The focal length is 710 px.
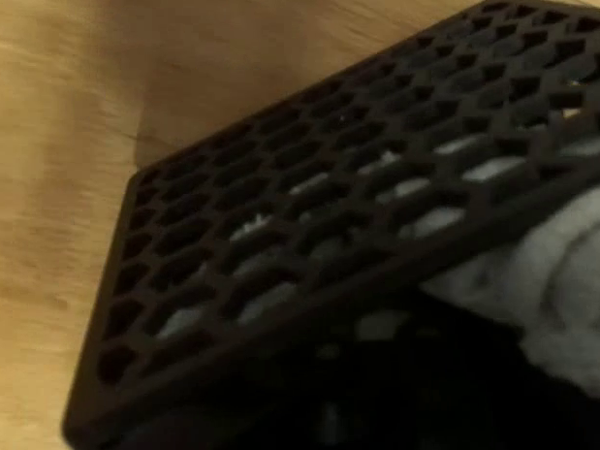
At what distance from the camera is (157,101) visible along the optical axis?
23.5 centimetres

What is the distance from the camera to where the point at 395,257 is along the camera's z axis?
0.110m

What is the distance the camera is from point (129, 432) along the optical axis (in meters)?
0.107

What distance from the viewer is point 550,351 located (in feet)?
0.326

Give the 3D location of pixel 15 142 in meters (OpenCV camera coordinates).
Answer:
(-0.094, -0.027, 0.235)

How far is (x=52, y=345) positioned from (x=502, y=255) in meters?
0.194

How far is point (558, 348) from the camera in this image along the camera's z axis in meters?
0.099

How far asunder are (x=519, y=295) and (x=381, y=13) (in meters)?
0.154

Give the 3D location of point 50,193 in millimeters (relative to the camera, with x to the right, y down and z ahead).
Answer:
(-84, -11, 241)

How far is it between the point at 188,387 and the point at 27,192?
157 millimetres

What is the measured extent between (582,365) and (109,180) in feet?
0.593

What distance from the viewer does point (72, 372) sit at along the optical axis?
0.260 m

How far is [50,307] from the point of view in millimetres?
252

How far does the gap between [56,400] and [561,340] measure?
21.1 centimetres

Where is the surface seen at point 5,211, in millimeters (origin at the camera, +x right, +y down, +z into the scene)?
(-99, -5, 241)

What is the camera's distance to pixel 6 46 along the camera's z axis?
0.743 feet

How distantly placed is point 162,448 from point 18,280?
0.171 metres

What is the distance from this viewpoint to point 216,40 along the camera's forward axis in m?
0.231
